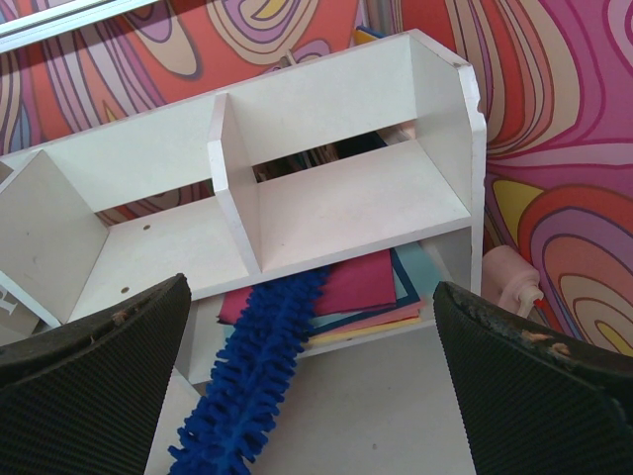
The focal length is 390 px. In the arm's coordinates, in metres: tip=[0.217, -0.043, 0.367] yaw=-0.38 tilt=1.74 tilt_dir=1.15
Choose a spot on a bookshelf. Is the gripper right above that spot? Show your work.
Bookshelf: at (347, 197)
Where the gripper would land: (364, 425)
Gap right in the picture ≈ 0.004 m
Gap up in the picture ≈ 0.217 m
Picture right, in the arm's axes = (cos(yaw), sin(yaw)) = (cos(-0.38), sin(-0.38)) = (0.929, -0.371)
Picture up, in the arm's axes = (-sin(yaw), cos(yaw)) = (0.371, 0.929)
Move = gap right × picture right + gap up × picture up = 0.004 × (0.929, -0.371) + 0.217 × (0.371, 0.929) = (0.084, 0.200) m
New position = tip + move = (0.217, -0.043) + (0.084, 0.200) = (0.301, 0.157) m
Distance to move = √(0.084² + 0.200²) = 0.217 m
Lined up (within 0.02 m)? 0.217 ≥ 0.02, so no
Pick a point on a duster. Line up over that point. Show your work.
Duster: at (257, 366)
Where the gripper would land: (364, 425)
Gap right in the picture ≈ -0.107 m
Gap up in the picture ≈ 0.101 m
Picture right, in the arm's axes = (cos(yaw), sin(yaw)) = (cos(-0.38), sin(-0.38)) = (0.929, -0.371)
Picture up, in the arm's axes = (-sin(yaw), cos(yaw)) = (0.371, 0.929)
Move = gap right × picture right + gap up × picture up = -0.107 × (0.929, -0.371) + 0.101 × (0.371, 0.929) = (-0.062, 0.134) m
New position = tip + move = (0.217, -0.043) + (-0.062, 0.134) = (0.155, 0.091) m
Distance to move = √((-0.062)² + 0.134²) = 0.148 m
Lined up already (within 0.02 m)? 0.148 ≥ 0.02, so no
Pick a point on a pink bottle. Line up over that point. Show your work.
Pink bottle: at (508, 276)
Where the gripper would land: (364, 425)
Gap right in the picture ≈ 0.176 m
Gap up in the picture ≈ 0.250 m
Picture right, in the arm's axes = (cos(yaw), sin(yaw)) = (cos(-0.38), sin(-0.38)) = (0.929, -0.371)
Picture up, in the arm's axes = (-sin(yaw), cos(yaw)) = (0.371, 0.929)
Move = gap right × picture right + gap up × picture up = 0.176 × (0.929, -0.371) + 0.250 × (0.371, 0.929) = (0.256, 0.167) m
New position = tip + move = (0.217, -0.043) + (0.256, 0.167) = (0.473, 0.124) m
Distance to move = √(0.256² + 0.167²) = 0.306 m
Lined up already (within 0.02 m)? 0.306 ≥ 0.02, so no
